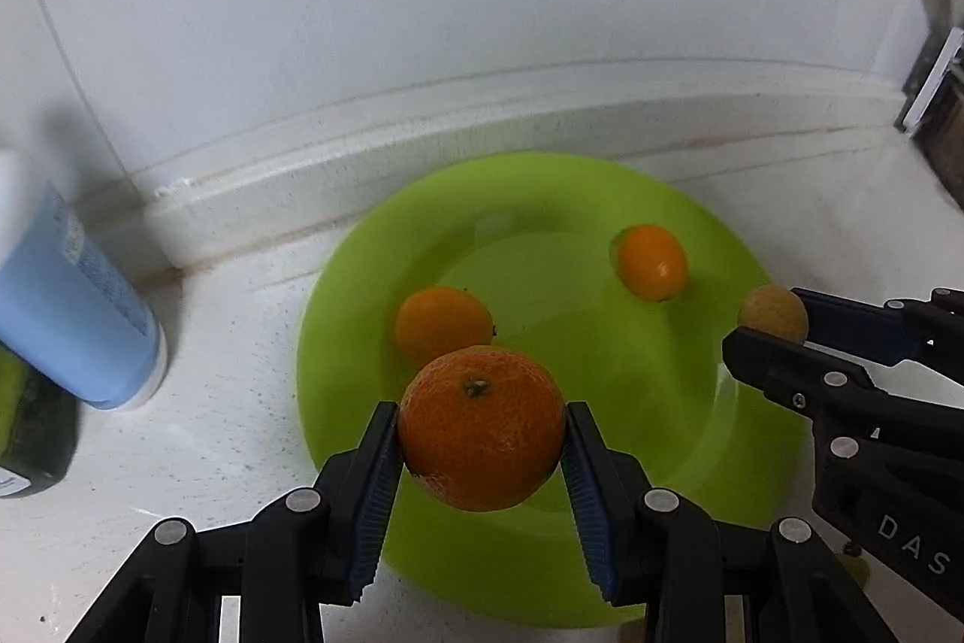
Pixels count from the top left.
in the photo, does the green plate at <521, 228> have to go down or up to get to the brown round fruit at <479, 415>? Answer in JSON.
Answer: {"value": "down"}
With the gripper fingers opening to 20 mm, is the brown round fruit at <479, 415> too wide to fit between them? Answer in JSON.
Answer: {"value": true}
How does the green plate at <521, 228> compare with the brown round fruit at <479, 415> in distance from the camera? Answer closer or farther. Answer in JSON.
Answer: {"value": "farther"}
